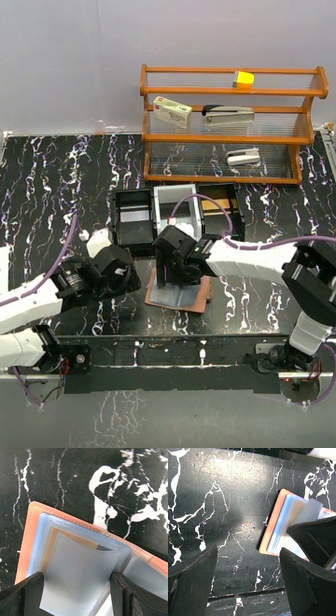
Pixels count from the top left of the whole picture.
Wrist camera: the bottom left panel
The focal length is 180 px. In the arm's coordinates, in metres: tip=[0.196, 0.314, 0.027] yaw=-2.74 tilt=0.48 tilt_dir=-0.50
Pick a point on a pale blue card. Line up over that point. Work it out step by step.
Pale blue card: pixel (77, 580)
Where the gripper would land: (76, 575)
Gap right in the image ≈ 0.001 m
Gap up in the image ≈ -0.006 m
Image right, in the arm's axes = (cos(yaw), sin(yaw)) = (cos(-2.74), sin(-2.74)) = (-0.920, -0.391)
Image up, in the arm's axes = (-sin(yaw), cos(yaw)) = (0.391, -0.920)
Move = gap right * image right + gap up * image up = 0.001 * (-0.920, -0.391) + (-0.006) * (0.391, -0.920) = (-0.003, 0.005) m
Goal = tip + move = (0.196, 0.314) + (-0.003, 0.005) = (0.193, 0.319) m
Length of the move = sqrt((-0.003)^2 + 0.005^2) = 0.006 m
Already lined up (within 0.02 m)? 0.006 < 0.02, so yes
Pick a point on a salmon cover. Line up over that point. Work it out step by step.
Salmon cover: pixel (24, 541)
Where the gripper would land: (76, 575)
Gap right in the image ≈ -0.052 m
Gap up in the image ≈ 0.020 m
Image right, in the arm's axes = (cos(yaw), sin(yaw)) = (cos(-2.74), sin(-2.74)) = (-0.920, -0.391)
Image up, in the arm's axes = (-sin(yaw), cos(yaw)) = (0.391, -0.920)
Move = gap right * image right + gap up * image up = -0.052 * (-0.920, -0.391) + 0.020 * (0.391, -0.920) = (0.056, 0.002) m
Goal = tip + move = (0.196, 0.314) + (0.056, 0.002) = (0.252, 0.316) m
Length of the move = sqrt(0.056^2 + 0.002^2) = 0.056 m
Already lined up (within 0.02 m)? 0.056 >= 0.02, so no
